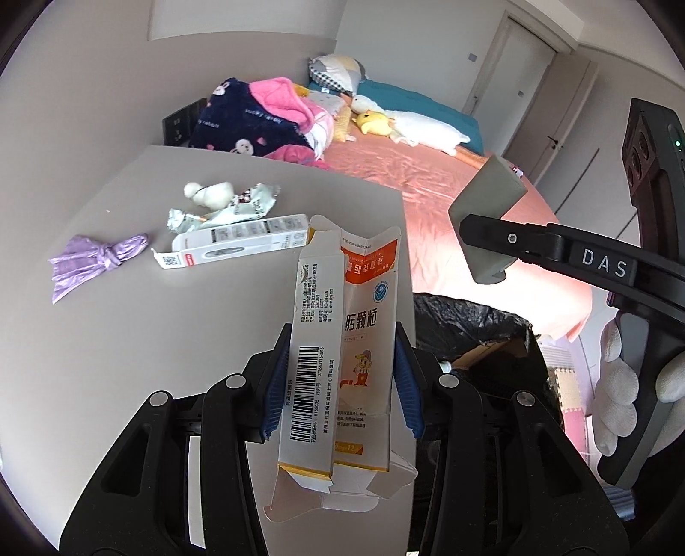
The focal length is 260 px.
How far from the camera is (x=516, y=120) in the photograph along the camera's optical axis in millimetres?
3104

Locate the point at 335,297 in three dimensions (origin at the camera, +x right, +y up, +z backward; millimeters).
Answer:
(-3, -10, -104)

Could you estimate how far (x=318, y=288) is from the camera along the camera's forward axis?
0.107 meters

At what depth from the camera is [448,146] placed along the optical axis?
1409 millimetres

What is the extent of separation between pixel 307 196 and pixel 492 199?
0.264 m

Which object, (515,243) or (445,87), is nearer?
(515,243)

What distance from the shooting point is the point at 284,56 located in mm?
878

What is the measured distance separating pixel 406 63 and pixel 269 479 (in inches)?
122.06

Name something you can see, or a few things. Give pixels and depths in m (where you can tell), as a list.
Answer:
- crumpled wrapper (236, 208): 0.247 m
- orange-and-white carton (338, 355): 0.092 m
- long white box (240, 248): 0.252 m
- grey table (129, 342): 0.172 m
- knotted purple bag (99, 261)

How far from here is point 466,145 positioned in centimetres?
161.0

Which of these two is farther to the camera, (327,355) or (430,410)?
(327,355)

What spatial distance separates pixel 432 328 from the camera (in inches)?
17.35

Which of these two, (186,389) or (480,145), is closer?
(186,389)

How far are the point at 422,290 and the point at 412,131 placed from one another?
3.167 feet

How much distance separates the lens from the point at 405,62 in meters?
2.048

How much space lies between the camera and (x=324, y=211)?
13.42 inches

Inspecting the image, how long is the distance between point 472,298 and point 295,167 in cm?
91.6

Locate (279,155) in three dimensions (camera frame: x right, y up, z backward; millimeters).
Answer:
(-126, 228, -470)
